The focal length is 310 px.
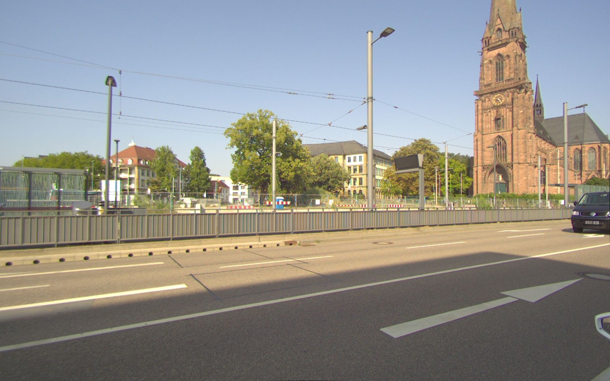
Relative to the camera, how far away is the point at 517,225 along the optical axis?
17099 millimetres

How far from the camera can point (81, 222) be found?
28.3ft

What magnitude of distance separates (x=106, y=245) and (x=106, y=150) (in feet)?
8.64

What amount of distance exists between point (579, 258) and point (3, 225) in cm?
1407

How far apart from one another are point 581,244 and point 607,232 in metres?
5.66

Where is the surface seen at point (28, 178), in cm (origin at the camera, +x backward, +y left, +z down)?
(-1620, 1447, -72)

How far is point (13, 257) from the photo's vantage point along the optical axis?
747 centimetres

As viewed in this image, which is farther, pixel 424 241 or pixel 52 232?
pixel 424 241

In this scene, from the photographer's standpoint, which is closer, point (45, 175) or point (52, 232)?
point (52, 232)

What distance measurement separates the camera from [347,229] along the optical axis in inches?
519

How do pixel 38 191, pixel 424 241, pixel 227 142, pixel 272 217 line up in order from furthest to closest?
pixel 227 142
pixel 38 191
pixel 272 217
pixel 424 241

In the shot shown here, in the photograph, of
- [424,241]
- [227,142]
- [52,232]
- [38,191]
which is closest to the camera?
[52,232]

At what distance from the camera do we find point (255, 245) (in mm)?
10243

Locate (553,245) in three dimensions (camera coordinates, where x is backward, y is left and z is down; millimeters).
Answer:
(-9334, -7352, 1524)

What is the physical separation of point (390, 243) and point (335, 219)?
3088 millimetres

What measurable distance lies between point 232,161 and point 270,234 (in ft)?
210

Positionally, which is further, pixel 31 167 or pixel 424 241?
pixel 31 167

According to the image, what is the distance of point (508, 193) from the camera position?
76.5 meters

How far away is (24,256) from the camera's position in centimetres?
759

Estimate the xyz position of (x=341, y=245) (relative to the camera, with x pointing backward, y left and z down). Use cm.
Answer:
(-1000, -109, 163)

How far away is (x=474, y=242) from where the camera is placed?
34.0 feet

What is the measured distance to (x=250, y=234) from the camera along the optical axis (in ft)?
35.9

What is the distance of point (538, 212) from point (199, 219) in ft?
76.2
